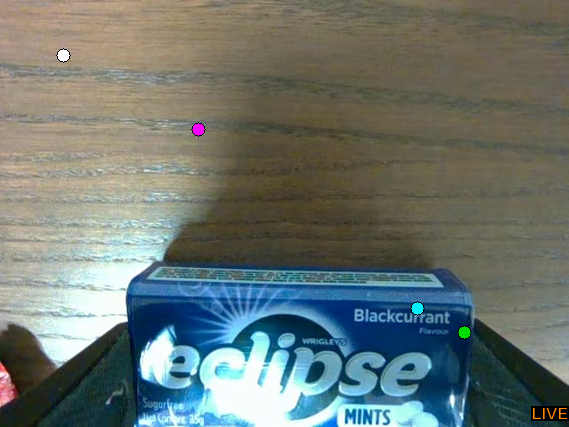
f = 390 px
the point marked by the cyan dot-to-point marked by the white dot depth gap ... 0.023 metres
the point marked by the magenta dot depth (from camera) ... 0.101 metres
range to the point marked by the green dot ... 0.077 metres
